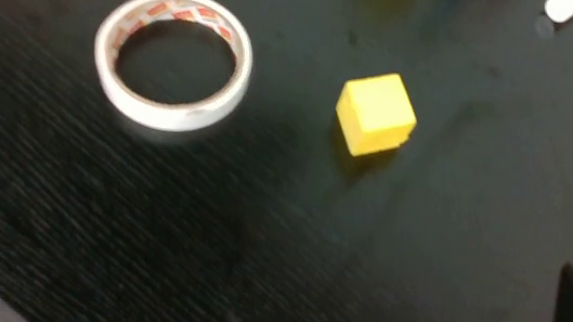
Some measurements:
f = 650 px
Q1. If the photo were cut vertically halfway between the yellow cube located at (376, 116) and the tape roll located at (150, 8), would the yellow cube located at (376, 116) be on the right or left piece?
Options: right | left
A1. right

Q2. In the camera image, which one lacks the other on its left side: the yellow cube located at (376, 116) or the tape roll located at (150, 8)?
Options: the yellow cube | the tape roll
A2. the tape roll

